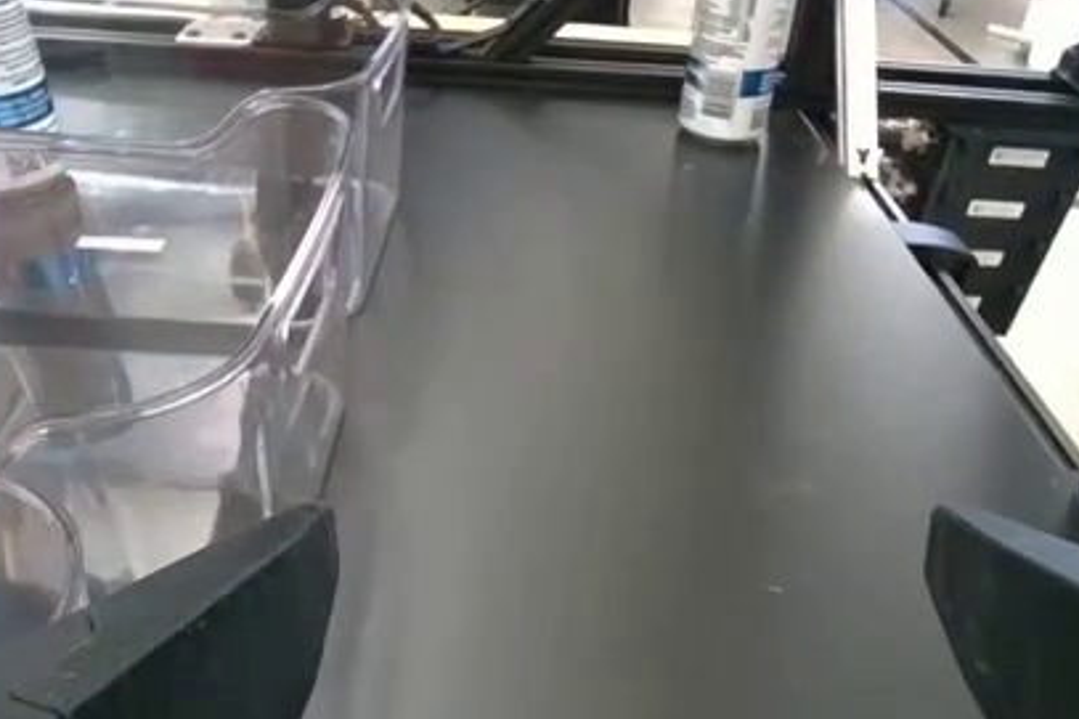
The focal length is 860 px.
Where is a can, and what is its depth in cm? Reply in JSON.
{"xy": [743, 35], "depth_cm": 52.5}
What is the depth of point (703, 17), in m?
0.53
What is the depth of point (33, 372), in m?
0.34
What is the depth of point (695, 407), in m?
0.35
